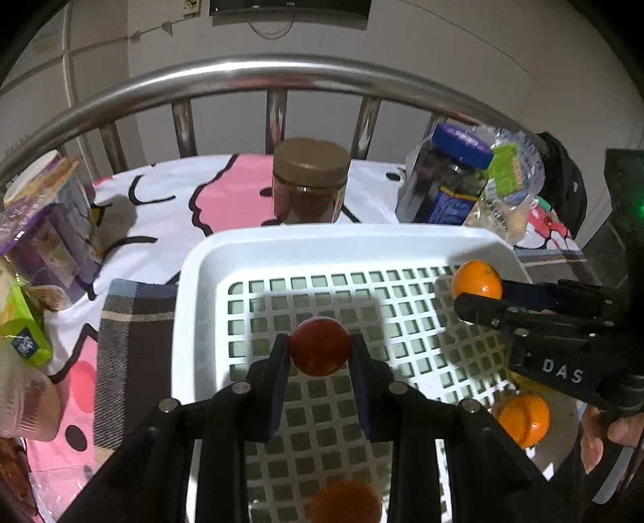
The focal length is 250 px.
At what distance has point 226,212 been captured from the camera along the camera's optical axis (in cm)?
24.1

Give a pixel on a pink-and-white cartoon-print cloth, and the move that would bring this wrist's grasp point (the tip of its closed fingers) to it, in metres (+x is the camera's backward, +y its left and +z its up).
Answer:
(193, 193), offset (-0.122, 0.146, 0.133)

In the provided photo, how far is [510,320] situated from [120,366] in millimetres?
249

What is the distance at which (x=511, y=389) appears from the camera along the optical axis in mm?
147

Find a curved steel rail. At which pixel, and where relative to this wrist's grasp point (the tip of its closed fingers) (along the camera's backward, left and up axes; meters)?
(281, 70), offset (-0.107, 0.048, 0.307)

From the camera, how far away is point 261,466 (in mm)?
108

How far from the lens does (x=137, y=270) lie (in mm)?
179

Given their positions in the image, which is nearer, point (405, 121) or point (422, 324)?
point (422, 324)

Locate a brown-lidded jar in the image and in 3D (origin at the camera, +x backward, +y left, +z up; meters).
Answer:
[310, 181], at (-0.195, 0.007, 0.080)

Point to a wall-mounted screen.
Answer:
(290, 5)

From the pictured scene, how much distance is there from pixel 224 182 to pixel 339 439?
284 millimetres

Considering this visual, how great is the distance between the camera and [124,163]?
0.289m

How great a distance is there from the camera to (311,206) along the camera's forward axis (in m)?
0.215

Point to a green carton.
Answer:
[24, 326]

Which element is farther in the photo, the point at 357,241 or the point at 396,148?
the point at 396,148

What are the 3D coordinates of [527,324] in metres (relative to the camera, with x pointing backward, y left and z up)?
(-0.088, -0.103, -0.023)

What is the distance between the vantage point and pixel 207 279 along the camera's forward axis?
0.159 meters

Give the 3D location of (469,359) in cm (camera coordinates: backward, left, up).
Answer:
(-16.2, -12.0, -6.6)

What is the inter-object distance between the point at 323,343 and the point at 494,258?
0.764 ft

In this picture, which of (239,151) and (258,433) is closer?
(258,433)

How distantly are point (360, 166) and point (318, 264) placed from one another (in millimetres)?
218

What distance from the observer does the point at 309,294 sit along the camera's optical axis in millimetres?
179
